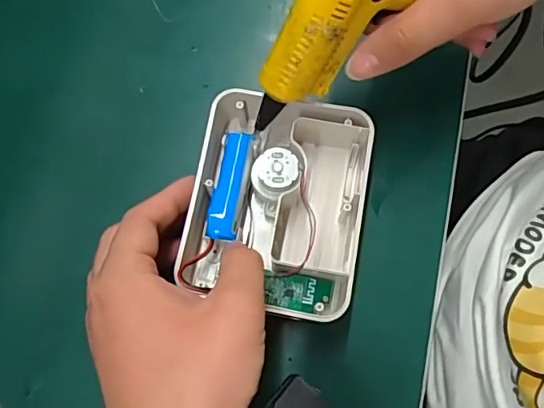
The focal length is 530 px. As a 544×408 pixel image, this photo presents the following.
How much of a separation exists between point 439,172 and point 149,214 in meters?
0.196

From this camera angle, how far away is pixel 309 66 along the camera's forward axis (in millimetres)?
280

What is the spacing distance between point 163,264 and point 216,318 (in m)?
0.093

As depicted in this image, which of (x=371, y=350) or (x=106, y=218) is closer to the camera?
(x=371, y=350)

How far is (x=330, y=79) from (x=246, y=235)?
0.350 feet

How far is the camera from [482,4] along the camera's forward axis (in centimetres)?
25.9

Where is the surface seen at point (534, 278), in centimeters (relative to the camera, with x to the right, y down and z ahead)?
(17.3, 4.9, 34.7)

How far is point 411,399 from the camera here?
307 millimetres

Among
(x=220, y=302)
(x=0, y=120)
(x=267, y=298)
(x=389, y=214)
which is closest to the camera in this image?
(x=220, y=302)

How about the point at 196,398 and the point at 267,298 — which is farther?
the point at 267,298

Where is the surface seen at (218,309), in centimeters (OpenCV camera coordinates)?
(-2.4, 4.8, 24.1)

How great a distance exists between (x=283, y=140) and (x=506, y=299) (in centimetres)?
18.2

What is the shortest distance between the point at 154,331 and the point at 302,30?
0.538 feet

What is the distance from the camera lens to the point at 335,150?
34.5 centimetres

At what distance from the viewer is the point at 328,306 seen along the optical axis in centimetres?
31.0

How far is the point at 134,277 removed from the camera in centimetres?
25.0

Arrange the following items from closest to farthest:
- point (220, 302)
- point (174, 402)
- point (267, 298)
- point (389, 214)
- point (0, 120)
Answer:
point (174, 402) < point (220, 302) < point (267, 298) < point (389, 214) < point (0, 120)

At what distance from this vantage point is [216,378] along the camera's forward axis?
22.3cm

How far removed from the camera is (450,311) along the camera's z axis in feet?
1.301

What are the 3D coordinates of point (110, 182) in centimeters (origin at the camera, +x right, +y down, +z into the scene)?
(-20.3, -2.7, 66.3)

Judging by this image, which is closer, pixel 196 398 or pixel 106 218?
pixel 196 398

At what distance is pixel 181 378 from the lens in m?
0.219

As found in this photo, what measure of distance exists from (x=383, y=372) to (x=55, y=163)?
0.484 metres
